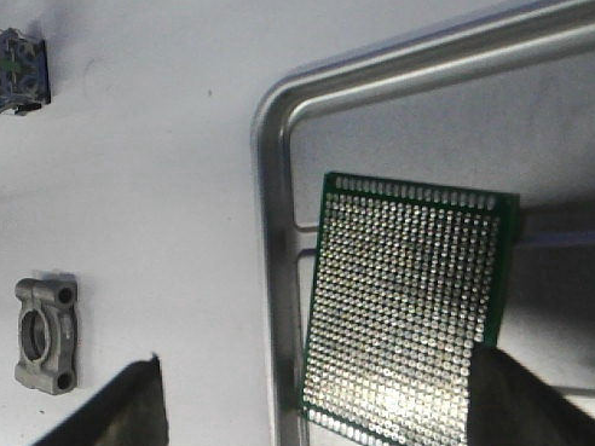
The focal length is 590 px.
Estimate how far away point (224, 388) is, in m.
0.223
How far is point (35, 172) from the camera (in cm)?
30.5
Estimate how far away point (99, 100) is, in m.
0.268
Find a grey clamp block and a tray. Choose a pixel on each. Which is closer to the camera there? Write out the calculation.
Grey clamp block: pixel (47, 316), depth ≈ 28.1 cm
Tray: pixel (555, 102), depth ≈ 14.4 cm
Comparison: 14.4 < 28.1
Closer to the camera: tray
